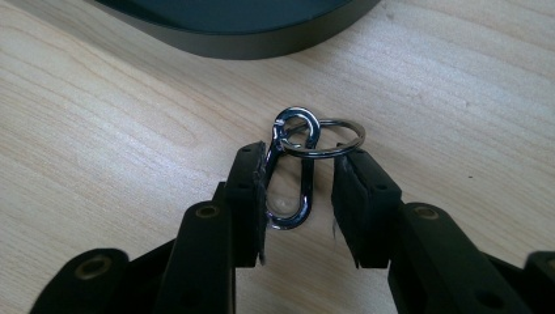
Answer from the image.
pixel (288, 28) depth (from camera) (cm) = 8.5
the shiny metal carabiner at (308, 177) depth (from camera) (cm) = 10.7
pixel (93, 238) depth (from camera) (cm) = 12.5
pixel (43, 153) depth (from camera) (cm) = 12.5
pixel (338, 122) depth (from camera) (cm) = 11.4
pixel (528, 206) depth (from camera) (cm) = 11.2
